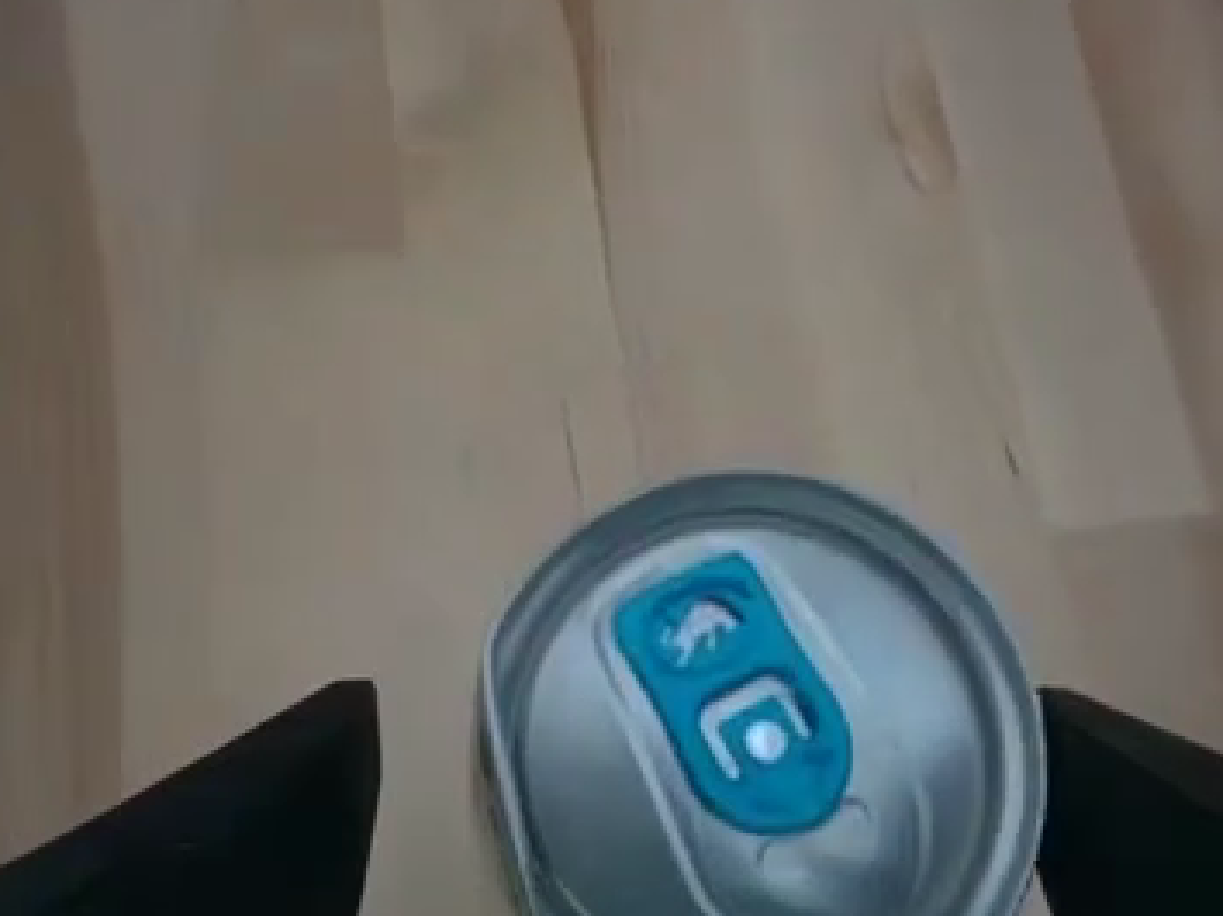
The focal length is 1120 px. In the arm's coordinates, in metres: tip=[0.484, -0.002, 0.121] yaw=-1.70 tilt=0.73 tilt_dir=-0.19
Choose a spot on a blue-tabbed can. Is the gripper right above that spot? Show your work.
Blue-tabbed can: pixel (761, 755)
Spot straight below the gripper: (729, 747)
Error right in the picture ≈ 0.001 m
Error up in the picture ≈ -0.003 m
Picture right, in the arm's axes = (cos(yaw), sin(yaw)) = (cos(-1.70), sin(-1.70)) = (-0.129, -0.992)
Picture up, in the arm's axes = (-sin(yaw), cos(yaw)) = (0.992, -0.129)
Move = error right × picture right + error up × picture up = 0.001 × (-0.129, -0.992) + (-0.003) × (0.992, -0.129) = (-0.003, -0.001) m
Target = tip + move = (0.484, -0.002) + (-0.003, -0.001) = (0.481, -0.003) m
Length of the move = √((-0.003)² + (-0.001)²) = 0.003 m
Lined up (within 0.02 m)? 0.003 < 0.02, so yes
